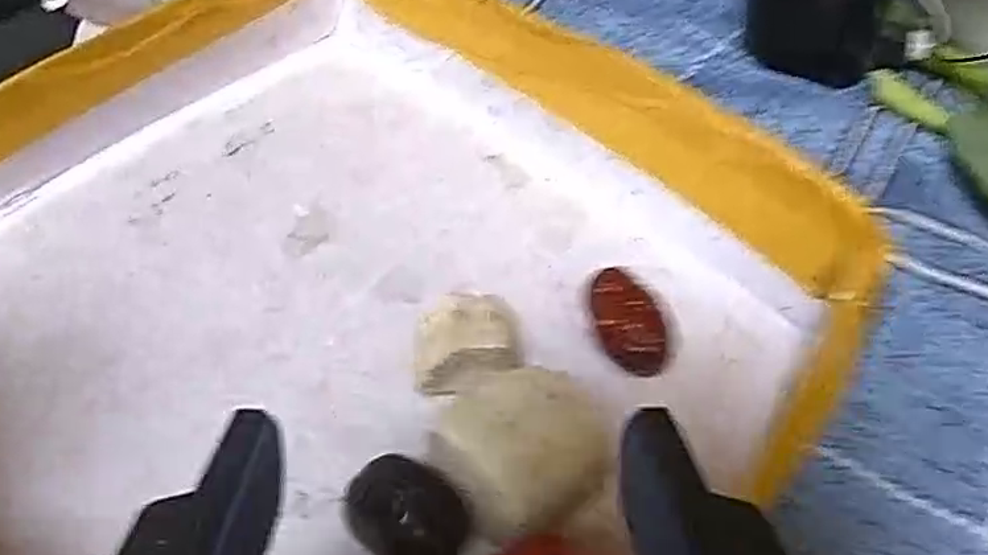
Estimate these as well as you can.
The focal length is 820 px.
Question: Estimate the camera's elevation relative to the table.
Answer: 6.7 inches

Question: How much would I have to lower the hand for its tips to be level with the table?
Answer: 2.0 inches

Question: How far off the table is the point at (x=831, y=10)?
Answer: 1.3 inches

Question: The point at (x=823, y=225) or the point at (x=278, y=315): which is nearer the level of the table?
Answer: The point at (x=278, y=315)

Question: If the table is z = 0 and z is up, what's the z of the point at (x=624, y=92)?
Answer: 1.3 inches

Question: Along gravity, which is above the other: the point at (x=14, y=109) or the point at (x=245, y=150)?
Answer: The point at (x=14, y=109)

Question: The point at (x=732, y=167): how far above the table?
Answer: 1.2 inches

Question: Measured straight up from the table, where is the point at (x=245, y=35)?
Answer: 0.7 inches

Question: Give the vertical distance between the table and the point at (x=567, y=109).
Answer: 0.7 inches

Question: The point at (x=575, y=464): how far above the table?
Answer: 0.9 inches

